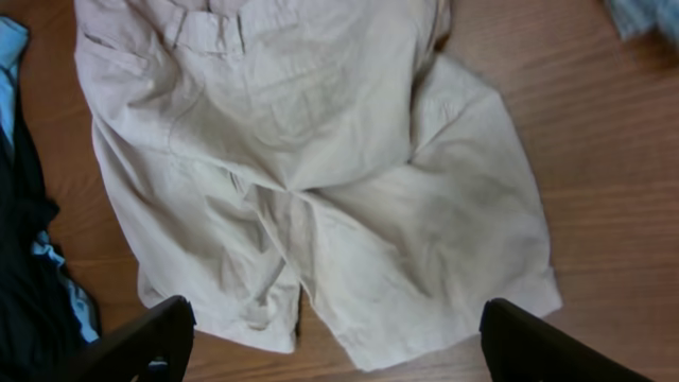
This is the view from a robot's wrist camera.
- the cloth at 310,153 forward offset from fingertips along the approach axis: 0.29 m.
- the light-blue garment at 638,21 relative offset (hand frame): Right: 0.23 m, up: 0.08 m, forward: 0.22 m.
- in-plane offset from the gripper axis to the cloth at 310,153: Left: 0.03 m, down: 0.05 m.
